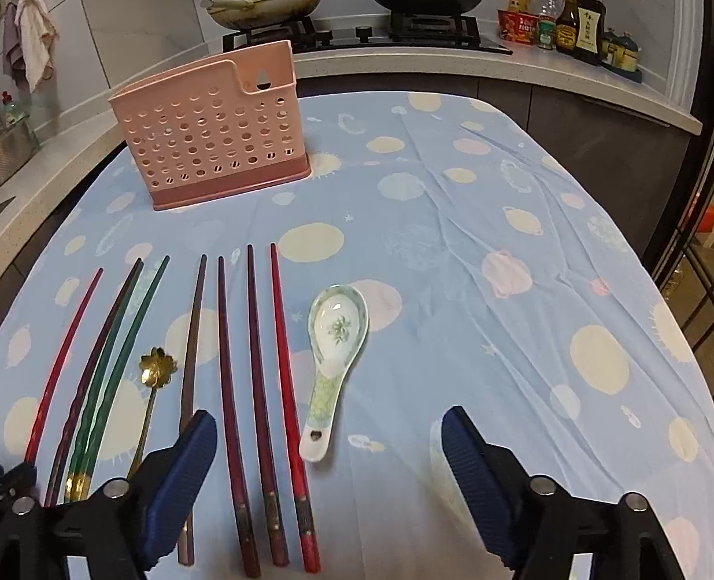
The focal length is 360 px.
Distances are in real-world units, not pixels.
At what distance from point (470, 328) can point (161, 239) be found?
0.291 meters

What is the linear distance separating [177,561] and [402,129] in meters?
0.494

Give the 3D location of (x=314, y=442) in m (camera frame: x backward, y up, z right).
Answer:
(-0.156, -0.071, -0.019)

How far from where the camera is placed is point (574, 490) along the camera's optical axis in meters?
0.146

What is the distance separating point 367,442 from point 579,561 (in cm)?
14.0

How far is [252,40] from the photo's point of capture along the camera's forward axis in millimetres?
783

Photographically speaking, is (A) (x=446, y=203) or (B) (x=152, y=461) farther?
(A) (x=446, y=203)

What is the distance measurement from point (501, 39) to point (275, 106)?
0.953 m

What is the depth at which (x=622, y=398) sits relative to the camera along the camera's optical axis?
179mm

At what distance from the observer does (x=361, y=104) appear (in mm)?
486

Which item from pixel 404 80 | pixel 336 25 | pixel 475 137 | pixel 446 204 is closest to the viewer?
pixel 446 204

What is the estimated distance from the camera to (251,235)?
0.996 feet

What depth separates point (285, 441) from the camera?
0.180 metres

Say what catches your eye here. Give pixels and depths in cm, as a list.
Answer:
- bench (502, 212): 30.8 cm
- gold spoon (150, 397): 19.9 cm
- pink holder (213, 131): 30.3 cm
- brown chopstick (191, 374): 20.9 cm
- ceramic spoon (335, 351): 21.5 cm

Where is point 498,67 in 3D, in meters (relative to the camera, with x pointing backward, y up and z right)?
(-0.567, 0.440, 0.282)

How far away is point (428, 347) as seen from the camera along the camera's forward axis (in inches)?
8.49

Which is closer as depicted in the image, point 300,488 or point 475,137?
point 300,488

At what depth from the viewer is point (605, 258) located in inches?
10.48
